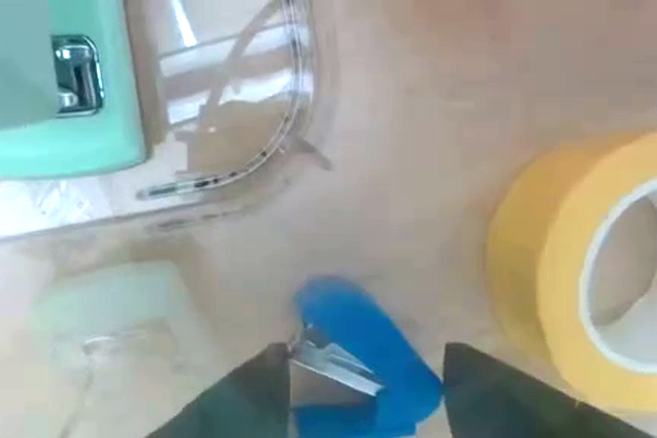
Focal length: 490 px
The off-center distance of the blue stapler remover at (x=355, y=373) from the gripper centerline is 0.2 centimeters to the left.
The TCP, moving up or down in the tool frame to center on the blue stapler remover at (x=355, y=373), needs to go 0.2 centimeters down.
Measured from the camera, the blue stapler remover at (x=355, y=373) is 11.0 centimeters away.
